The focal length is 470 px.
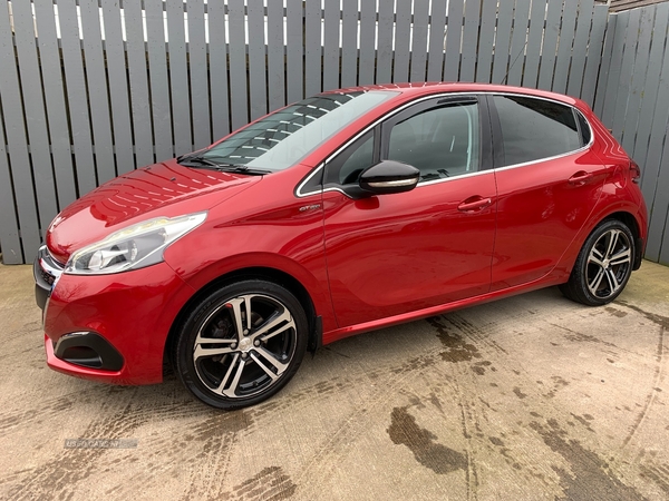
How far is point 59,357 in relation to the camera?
87.6 inches

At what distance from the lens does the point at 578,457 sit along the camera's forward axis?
2.14m

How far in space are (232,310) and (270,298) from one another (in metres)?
0.19

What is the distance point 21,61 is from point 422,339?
418 cm

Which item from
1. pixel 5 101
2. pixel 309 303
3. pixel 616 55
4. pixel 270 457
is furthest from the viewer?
pixel 616 55

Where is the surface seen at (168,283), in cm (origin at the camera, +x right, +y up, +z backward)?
(-73, -14, -208)

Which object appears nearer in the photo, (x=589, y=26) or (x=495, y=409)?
(x=495, y=409)

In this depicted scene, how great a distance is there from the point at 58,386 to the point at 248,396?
1113mm

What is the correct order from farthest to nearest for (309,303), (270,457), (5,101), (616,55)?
(616,55), (5,101), (309,303), (270,457)

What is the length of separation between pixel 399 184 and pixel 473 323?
154 centimetres

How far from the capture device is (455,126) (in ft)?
9.47

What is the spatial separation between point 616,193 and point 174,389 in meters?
3.29

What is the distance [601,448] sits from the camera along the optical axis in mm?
2203

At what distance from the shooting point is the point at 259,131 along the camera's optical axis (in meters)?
3.15

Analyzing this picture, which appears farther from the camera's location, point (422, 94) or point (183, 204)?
point (422, 94)

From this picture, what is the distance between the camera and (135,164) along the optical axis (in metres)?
4.63

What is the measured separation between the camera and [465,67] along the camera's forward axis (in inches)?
201

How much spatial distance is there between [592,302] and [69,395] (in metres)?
3.68

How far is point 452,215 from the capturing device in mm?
2756

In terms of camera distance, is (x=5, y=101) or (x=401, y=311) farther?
(x=5, y=101)

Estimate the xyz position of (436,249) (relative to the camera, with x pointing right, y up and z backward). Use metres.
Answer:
(0.60, 0.00, -2.77)

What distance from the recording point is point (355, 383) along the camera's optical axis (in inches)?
107

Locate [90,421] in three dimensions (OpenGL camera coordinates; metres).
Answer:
(-1.22, -0.85, -2.36)
